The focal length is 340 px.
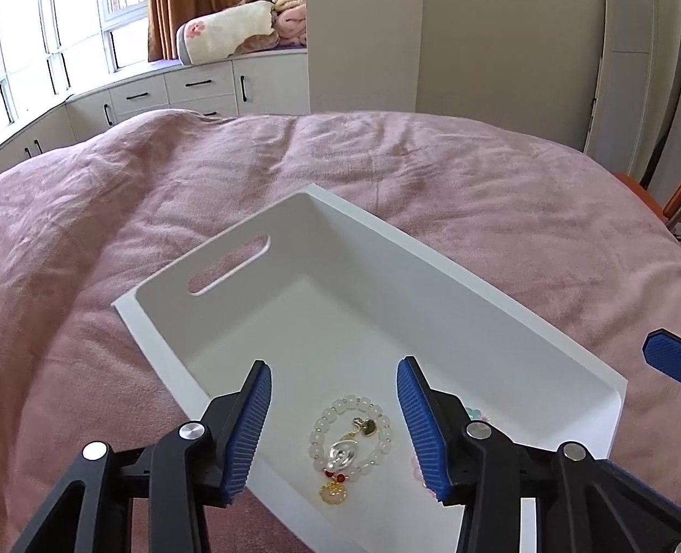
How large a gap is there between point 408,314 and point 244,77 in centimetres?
146.2

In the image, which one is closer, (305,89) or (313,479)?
(313,479)

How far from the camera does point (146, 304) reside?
0.20 meters

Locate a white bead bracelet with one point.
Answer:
(355,439)

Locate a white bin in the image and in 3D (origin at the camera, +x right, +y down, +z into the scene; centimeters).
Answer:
[437,289], at (6.7, 0.9, 22.7)

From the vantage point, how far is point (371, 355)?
0.28 m

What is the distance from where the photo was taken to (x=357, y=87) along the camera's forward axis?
105.8cm

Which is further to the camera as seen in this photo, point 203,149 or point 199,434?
point 203,149

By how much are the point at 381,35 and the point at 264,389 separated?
1177 mm

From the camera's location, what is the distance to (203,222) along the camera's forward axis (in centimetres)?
37.6

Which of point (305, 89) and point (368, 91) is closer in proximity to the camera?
point (368, 91)

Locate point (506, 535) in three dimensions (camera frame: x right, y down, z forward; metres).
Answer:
(0.032, 0.048, 0.043)

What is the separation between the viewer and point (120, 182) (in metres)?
0.41

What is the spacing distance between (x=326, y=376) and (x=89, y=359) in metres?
0.21

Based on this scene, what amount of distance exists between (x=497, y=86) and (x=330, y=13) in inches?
26.33

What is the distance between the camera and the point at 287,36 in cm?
119.4

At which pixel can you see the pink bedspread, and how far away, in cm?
[54,289], 27.5 cm

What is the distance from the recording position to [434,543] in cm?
17.4

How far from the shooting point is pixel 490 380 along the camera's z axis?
23.2 cm

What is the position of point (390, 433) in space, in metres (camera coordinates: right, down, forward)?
(0.038, 0.119, 0.234)
